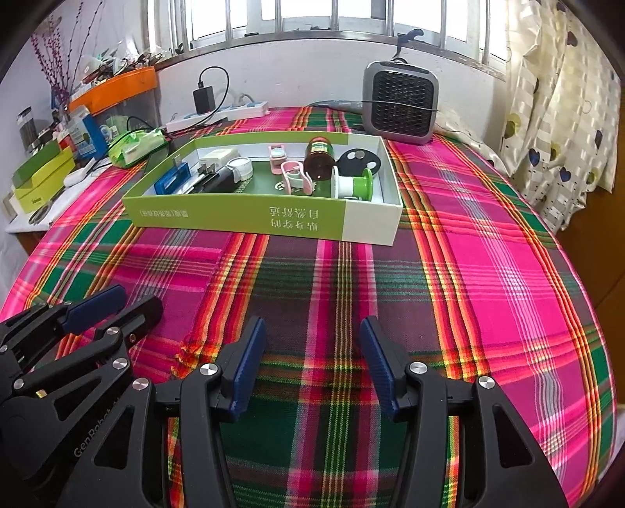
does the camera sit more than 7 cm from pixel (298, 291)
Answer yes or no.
Yes.

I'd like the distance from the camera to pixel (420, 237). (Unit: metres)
About 0.175 m.

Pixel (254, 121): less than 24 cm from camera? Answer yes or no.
No.

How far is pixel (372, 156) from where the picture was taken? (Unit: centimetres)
22.1 cm from the camera.

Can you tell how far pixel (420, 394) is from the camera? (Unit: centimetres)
About 6.3 cm.

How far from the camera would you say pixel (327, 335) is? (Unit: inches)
Its depth is about 4.9 in.

